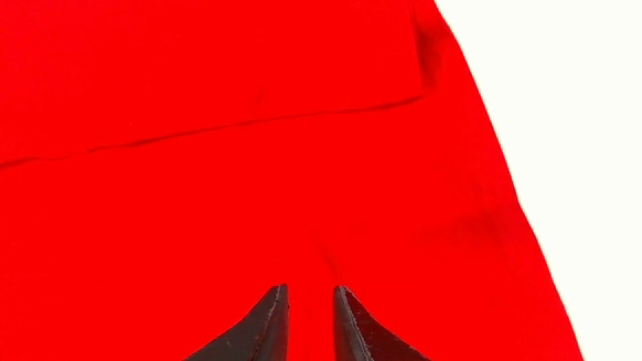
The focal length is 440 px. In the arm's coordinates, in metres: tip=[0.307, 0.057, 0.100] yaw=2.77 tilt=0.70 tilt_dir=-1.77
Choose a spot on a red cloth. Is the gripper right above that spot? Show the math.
Red cloth: pixel (178, 144)
Going straight down, the gripper lands at: (335, 247)
Error right in the picture ≈ -0.084 m
Error up in the picture ≈ 0.055 m
Picture right, in the arm's axes = (cos(yaw), sin(yaw)) = (cos(2.77), sin(2.77)) = (-0.932, 0.363)
Picture up, in the arm's axes = (-sin(yaw), cos(yaw)) = (-0.363, -0.932)
Move = error right × picture right + error up × picture up = -0.084 × (-0.932, 0.363) + 0.055 × (-0.363, -0.932) = (0.058, -0.082) m
Goal = tip + move = (0.307, 0.057) + (0.058, -0.082) = (0.365, -0.025) m
Length of the move = √(0.058² + (-0.082)²) = 0.100 m
Lined up (within 0.02 m)? 0.100 ≥ 0.02, so no
